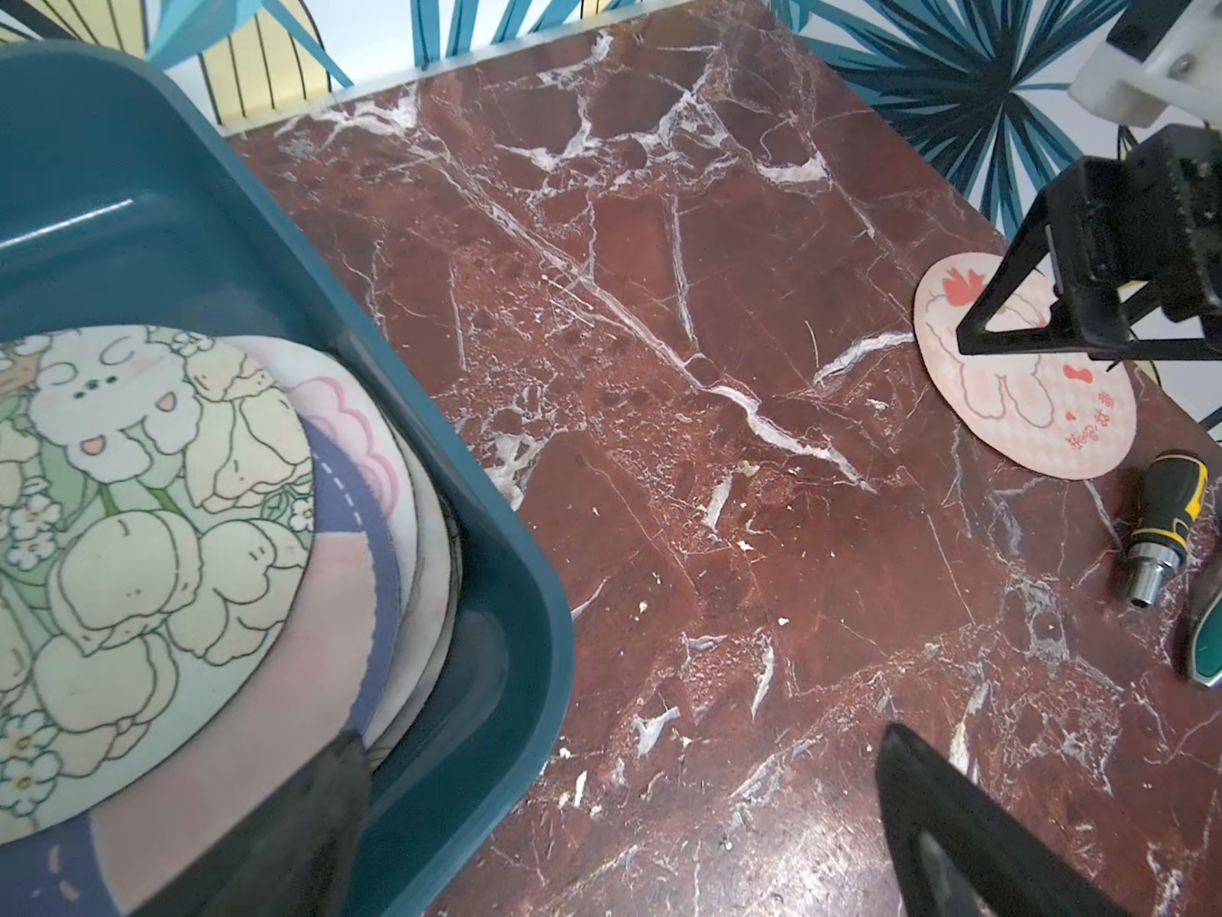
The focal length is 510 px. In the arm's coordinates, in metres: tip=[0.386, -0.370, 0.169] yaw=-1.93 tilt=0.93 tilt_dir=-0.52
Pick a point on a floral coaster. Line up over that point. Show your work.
Floral coaster: at (101, 460)
Spot straight below the gripper: (568, 734)
Offset right in the picture ~ -0.180 m
Offset up in the picture ~ 0.089 m
Picture right, in the arm's axes = (cos(yaw), sin(yaw)) = (cos(-1.93), sin(-1.93)) = (-0.352, -0.936)
Picture up, in the arm's axes = (-sin(yaw), cos(yaw)) = (0.936, -0.352)
Move = offset right * picture right + offset up * picture up = -0.180 * (-0.352, -0.936) + 0.089 * (0.936, -0.352) = (0.147, 0.137) m
Target = tip + move = (0.386, -0.370) + (0.147, 0.137) = (0.533, -0.233) m
Distance to move = sqrt(0.147**2 + 0.137**2) = 0.201 m
Lined up already (within 0.02 m)? 0.201 >= 0.02, so no
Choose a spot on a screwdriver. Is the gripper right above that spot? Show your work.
Screwdriver: at (1175, 479)
Spot straight below the gripper: (568, 734)
Offset right in the picture ~ 0.391 m
Offset up in the picture ~ 0.134 m
Picture right, in the arm's axes = (cos(yaw), sin(yaw)) = (cos(-1.93), sin(-1.93)) = (-0.352, -0.936)
Picture up, in the arm's axes = (-sin(yaw), cos(yaw)) = (0.936, -0.352)
Move = offset right * picture right + offset up * picture up = 0.391 * (-0.352, -0.936) + 0.134 * (0.936, -0.352) = (-0.012, -0.413) m
Target = tip + move = (0.386, -0.370) + (-0.012, -0.413) = (0.374, -0.783) m
Distance to move = sqrt((-0.012)**2 + (-0.413)**2) = 0.413 m
Lined up (within 0.02 m)? 0.413 >= 0.02, so no
